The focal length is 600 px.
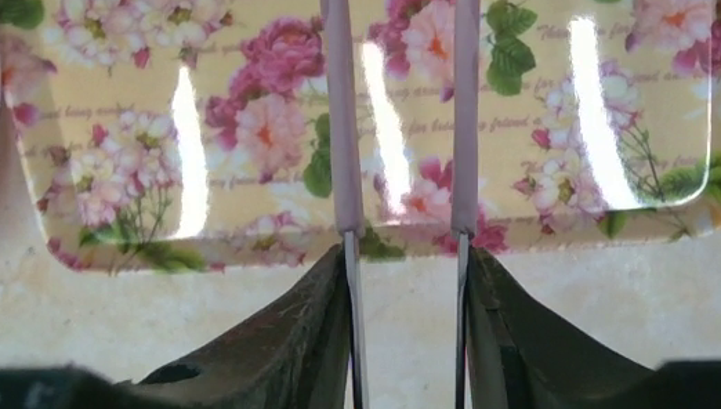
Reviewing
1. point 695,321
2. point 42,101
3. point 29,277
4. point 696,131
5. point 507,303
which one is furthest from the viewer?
point 29,277

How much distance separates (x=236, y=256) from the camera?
0.877 feet

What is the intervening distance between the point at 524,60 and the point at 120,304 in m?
0.217

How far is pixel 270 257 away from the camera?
26.2cm

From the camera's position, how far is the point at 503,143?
23.9 cm

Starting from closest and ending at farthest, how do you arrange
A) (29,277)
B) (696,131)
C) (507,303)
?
(507,303)
(696,131)
(29,277)

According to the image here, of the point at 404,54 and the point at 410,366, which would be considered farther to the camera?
the point at 410,366

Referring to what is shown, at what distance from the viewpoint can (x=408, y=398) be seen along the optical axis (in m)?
0.285

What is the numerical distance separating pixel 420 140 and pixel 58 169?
0.525ft

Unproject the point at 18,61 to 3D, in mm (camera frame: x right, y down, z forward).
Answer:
(-141, -60, 261)

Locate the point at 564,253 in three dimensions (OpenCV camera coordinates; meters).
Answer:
(0.088, 0.021, 0.251)

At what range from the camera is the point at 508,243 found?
0.788 ft

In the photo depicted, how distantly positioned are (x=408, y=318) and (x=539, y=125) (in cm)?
10.5

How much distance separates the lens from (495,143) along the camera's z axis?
240 millimetres

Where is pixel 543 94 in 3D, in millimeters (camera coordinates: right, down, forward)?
(73, -44, 230)

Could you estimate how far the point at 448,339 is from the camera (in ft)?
0.896

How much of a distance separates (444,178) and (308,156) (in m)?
0.058

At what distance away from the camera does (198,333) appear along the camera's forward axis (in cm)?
29.7

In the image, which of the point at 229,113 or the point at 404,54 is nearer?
the point at 404,54

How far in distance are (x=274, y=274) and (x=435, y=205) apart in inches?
3.18

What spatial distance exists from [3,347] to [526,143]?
0.273 m

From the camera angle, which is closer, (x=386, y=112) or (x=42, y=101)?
(x=386, y=112)

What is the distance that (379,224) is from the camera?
0.856ft
